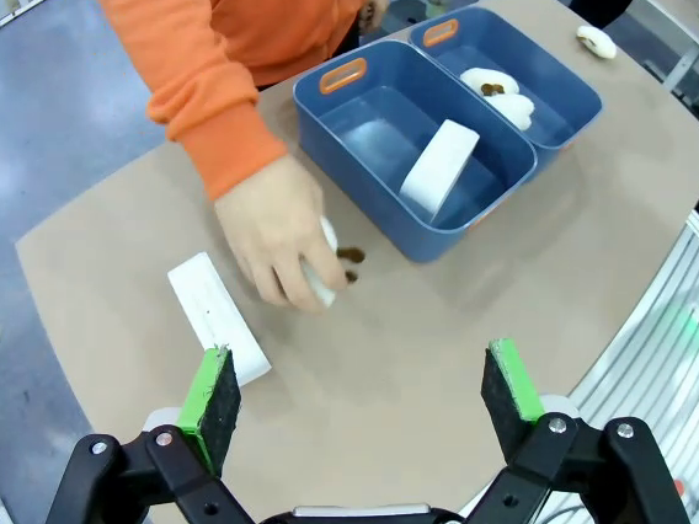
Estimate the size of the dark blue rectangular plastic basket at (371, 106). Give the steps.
Physical span ≈ 28.7 cm
Edge pixels: (333, 61), (483, 216)
Span in pixels = √((483 - 333)² + (216 - 61)²) = 216 px
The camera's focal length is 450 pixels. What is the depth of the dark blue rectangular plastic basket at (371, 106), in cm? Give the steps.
Distance = focal length × physical span / span in pixels = 450 × 28.7 / 216 = 59.8 cm
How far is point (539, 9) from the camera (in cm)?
86.7
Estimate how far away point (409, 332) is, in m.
0.50
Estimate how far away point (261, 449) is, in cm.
41.7
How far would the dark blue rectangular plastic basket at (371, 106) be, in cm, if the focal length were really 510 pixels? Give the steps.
Distance = focal length × physical span / span in pixels = 510 × 28.7 / 216 = 67.8 cm
